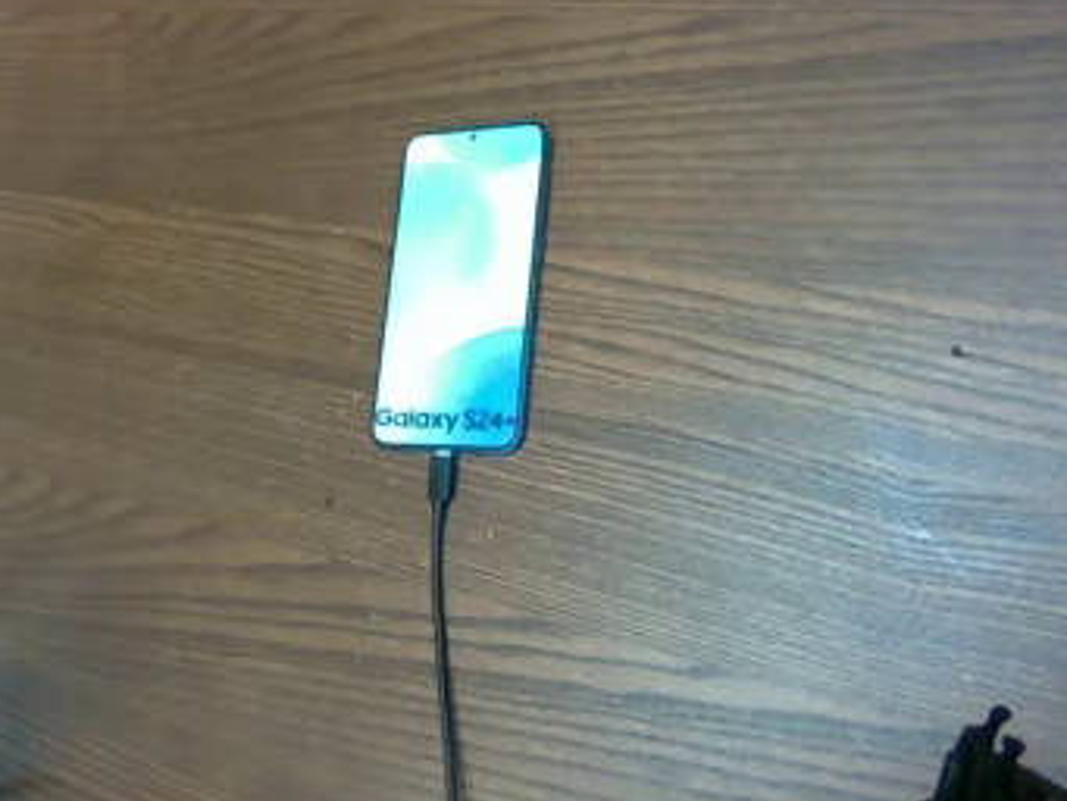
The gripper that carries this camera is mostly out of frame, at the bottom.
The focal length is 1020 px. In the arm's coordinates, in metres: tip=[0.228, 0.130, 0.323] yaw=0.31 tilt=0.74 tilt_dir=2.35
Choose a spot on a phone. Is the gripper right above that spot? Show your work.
Phone: at (474, 170)
Spot straight below the gripper: (767, 678)
Error right in the image: about -0.121 m
Error up in the image: about 0.235 m
Image right, in the arm's axes = (cos(yaw), sin(yaw)) = (cos(0.31), sin(0.31)) = (0.952, 0.305)
Image up, in the arm's axes = (-sin(yaw), cos(yaw)) = (-0.305, 0.952)
Move = error right * image right + error up * image up = -0.121 * (0.952, 0.305) + 0.235 * (-0.305, 0.952) = (-0.187, 0.187) m
Goal = tip + move = (0.228, 0.130) + (-0.187, 0.187) = (0.041, 0.317) m
Length of the move = sqrt((-0.187)^2 + 0.187^2) = 0.264 m
Lined up (within 0.02 m)? 0.264 >= 0.02, so no
